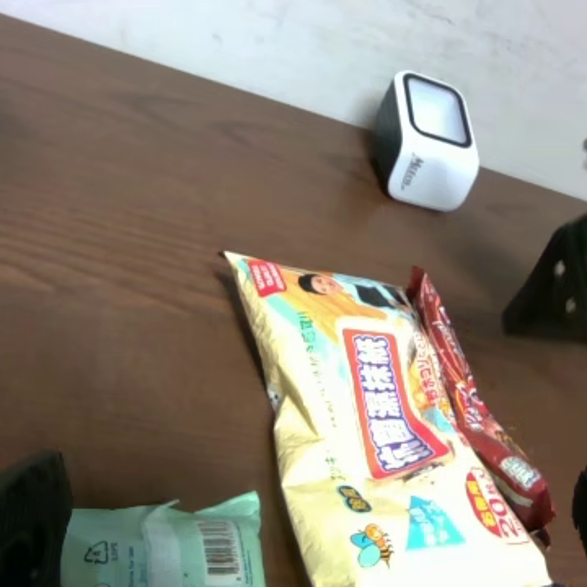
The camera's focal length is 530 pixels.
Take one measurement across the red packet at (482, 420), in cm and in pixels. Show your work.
Physical size ≈ 15.7 cm
Endpoints: (408, 290), (544, 528)
Size in pixels = √((544 - 408)² + (528 - 290)²) = 274 px
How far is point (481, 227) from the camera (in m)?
0.544
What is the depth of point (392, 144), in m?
0.499
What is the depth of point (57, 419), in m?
0.236
